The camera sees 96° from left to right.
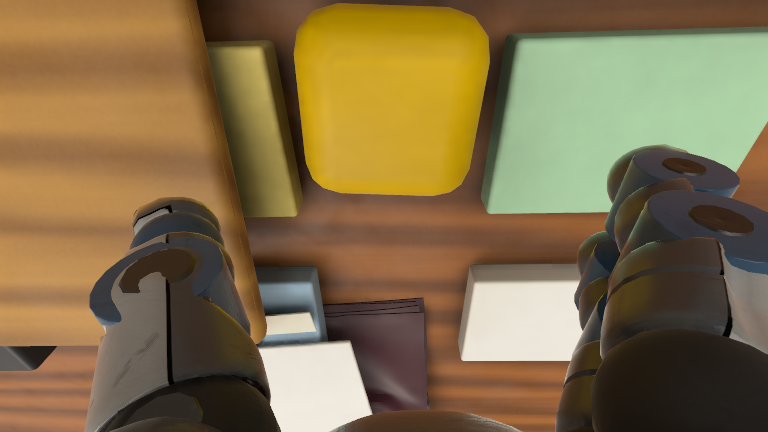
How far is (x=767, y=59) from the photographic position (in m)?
0.164

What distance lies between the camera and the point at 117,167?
16.8cm

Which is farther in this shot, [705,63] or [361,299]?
[361,299]

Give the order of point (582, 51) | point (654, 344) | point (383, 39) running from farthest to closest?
1. point (582, 51)
2. point (383, 39)
3. point (654, 344)

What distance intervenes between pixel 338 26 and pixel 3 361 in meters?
0.385

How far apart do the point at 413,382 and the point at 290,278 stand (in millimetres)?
174

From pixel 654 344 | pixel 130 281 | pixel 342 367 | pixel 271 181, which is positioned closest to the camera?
pixel 654 344

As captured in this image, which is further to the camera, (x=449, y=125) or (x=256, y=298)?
(x=256, y=298)

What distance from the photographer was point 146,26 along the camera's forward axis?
0.142 metres

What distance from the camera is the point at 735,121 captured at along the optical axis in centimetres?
18.1

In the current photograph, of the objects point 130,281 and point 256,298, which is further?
point 256,298

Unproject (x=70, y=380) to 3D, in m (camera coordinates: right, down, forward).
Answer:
(-0.341, 0.179, 0.375)

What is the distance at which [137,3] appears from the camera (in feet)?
0.454

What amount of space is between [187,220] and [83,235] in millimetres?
137

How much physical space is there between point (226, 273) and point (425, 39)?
115 millimetres

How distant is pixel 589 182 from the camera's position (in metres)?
0.203

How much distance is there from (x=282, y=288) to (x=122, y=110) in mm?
149

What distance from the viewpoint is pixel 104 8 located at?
0.457 ft

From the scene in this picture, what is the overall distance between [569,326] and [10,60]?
1.217ft

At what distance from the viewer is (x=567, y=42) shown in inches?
6.34

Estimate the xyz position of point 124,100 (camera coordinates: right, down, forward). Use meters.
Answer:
(-0.116, -0.052, 0.154)

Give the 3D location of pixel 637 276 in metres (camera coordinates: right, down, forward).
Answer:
(0.044, 0.011, 0.060)

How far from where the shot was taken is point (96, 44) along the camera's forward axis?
14.5 cm
